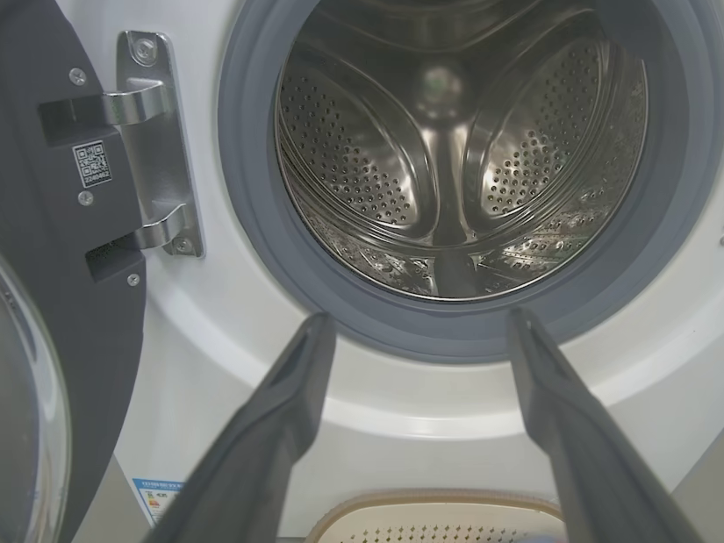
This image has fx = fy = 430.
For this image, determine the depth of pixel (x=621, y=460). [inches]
2.6 in

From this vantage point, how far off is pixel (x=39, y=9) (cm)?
18.6 cm

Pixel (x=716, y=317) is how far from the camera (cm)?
31.4 cm

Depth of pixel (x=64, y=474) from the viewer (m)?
0.247 m

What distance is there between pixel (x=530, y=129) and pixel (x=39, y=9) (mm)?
519 mm

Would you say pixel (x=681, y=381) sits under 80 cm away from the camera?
yep

